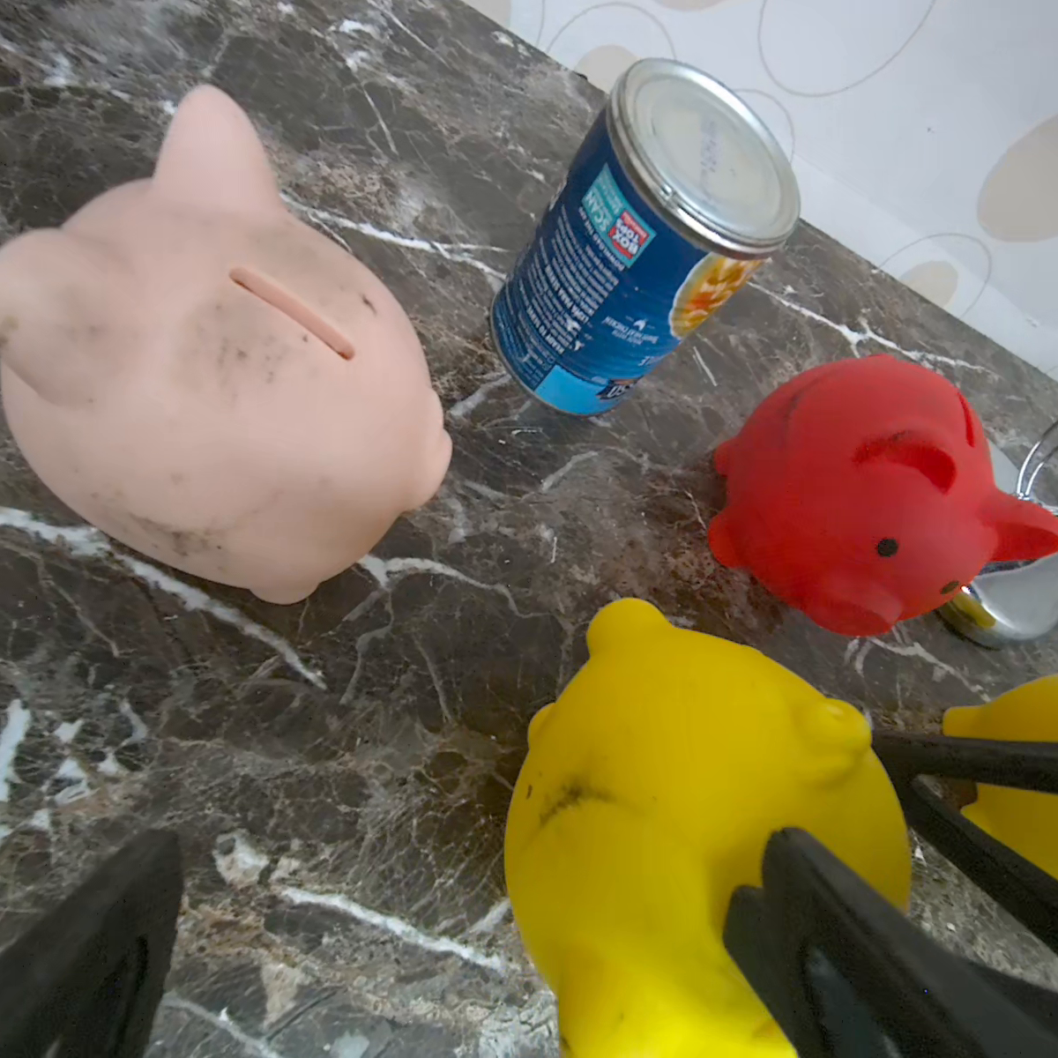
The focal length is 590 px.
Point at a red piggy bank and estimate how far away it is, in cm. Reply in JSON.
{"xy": [865, 519], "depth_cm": 23.2}
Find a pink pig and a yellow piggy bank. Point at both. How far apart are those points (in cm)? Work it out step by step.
Pink pig: pixel (224, 413), depth ~ 13.3 cm
Yellow piggy bank: pixel (689, 751), depth ~ 14.5 cm
Offset in the image plane ~ 13.3 cm
Depth offset = 14.5 - 13.3 = 1.2 cm
Total distance = sqrt(offset in the image plane**2 + depth offset**2) = sqrt(13.3**2 + 1.2**2) = 13.4 cm
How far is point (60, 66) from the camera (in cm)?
25.8
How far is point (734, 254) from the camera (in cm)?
21.2
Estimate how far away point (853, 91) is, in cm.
42.9
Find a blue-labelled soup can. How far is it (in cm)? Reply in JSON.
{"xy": [671, 214], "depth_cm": 20.3}
